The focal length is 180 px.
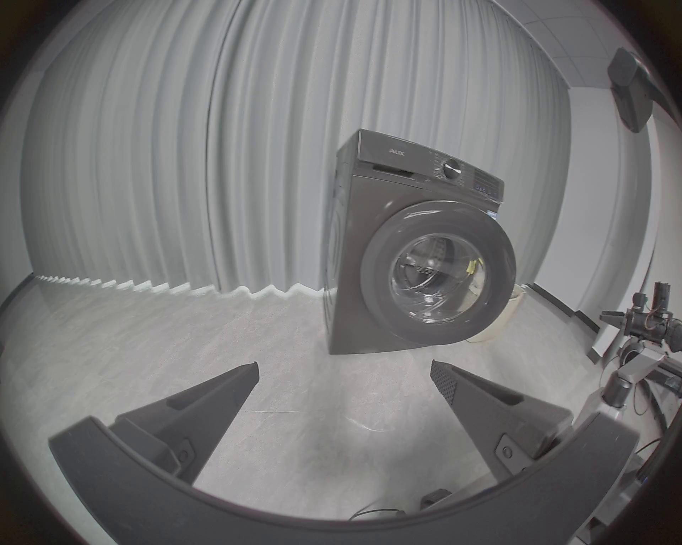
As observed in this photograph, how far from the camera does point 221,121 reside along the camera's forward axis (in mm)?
647

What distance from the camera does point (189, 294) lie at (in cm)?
99.7

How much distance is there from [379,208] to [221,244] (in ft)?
2.93

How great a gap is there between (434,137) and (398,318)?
103.7cm

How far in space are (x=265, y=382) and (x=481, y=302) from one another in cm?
82.2

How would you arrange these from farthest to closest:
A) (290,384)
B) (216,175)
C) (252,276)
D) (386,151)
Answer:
(252,276), (216,175), (290,384), (386,151)

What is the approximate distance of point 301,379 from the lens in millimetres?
665

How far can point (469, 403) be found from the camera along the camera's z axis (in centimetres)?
5.5

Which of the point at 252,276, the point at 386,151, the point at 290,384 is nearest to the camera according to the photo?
the point at 386,151

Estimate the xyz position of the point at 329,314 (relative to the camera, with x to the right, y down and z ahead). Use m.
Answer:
(-0.045, 0.186, 0.807)

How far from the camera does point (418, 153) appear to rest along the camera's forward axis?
0.44 metres

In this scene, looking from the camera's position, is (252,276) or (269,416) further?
(252,276)

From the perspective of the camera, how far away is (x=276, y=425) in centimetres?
48.5

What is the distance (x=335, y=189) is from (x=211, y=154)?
65.2 centimetres

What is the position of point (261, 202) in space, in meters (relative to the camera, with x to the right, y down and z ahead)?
(-0.430, -0.386, 0.935)

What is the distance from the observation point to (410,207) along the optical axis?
0.44m

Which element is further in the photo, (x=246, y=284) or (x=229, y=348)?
(x=246, y=284)

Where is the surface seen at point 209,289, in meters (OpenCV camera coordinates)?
(-0.859, 0.115, 1.057)

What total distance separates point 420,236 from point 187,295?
1340 mm

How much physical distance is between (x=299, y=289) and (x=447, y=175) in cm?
104.0

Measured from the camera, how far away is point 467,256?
641mm

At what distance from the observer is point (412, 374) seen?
2.400 ft

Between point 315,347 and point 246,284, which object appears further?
point 246,284
